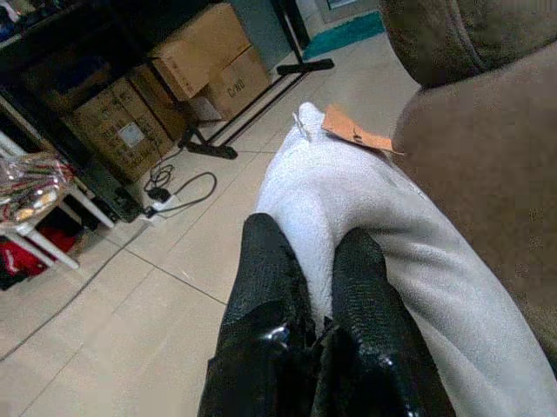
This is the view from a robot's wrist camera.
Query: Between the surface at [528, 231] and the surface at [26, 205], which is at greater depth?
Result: the surface at [26, 205]
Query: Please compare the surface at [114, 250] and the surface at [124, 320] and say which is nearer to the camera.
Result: the surface at [124, 320]
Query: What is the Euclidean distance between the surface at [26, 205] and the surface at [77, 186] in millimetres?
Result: 187 millimeters
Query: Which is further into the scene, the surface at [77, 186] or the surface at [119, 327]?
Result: the surface at [77, 186]
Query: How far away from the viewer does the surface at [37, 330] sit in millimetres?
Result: 1126 millimeters
